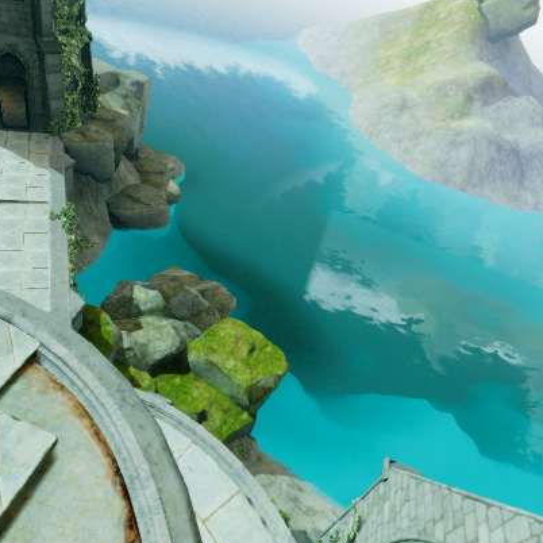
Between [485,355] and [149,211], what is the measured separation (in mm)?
26854

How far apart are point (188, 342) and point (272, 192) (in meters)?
31.3

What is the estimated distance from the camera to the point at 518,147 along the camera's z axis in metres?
46.4

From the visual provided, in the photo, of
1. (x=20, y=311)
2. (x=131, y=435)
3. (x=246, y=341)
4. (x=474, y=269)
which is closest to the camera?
(x=131, y=435)

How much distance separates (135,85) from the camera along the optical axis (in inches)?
1132

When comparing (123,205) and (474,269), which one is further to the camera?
(474,269)

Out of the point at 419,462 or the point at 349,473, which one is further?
the point at 419,462

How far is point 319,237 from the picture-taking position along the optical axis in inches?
1596

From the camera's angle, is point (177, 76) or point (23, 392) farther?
point (177, 76)

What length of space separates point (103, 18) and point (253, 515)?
278ft

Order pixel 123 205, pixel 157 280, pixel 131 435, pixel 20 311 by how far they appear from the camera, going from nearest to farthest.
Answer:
pixel 131 435 < pixel 20 311 < pixel 157 280 < pixel 123 205

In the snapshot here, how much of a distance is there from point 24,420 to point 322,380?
2598 centimetres

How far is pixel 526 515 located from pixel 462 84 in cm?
5129

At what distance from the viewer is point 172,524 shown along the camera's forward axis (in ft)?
9.13

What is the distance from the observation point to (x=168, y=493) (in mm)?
2917

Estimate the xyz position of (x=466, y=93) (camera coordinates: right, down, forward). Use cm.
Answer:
(2030, -1868, 4833)

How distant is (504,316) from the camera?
3676cm

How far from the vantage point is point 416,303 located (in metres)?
38.6

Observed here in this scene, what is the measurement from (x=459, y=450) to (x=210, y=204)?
27.8 meters

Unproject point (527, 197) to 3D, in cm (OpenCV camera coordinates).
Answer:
(2469, -711, 4508)

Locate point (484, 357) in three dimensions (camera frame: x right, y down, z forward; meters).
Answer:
(15.78, 6.50, 34.14)

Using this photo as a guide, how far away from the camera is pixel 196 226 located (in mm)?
37507

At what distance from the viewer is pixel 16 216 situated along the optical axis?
1610cm
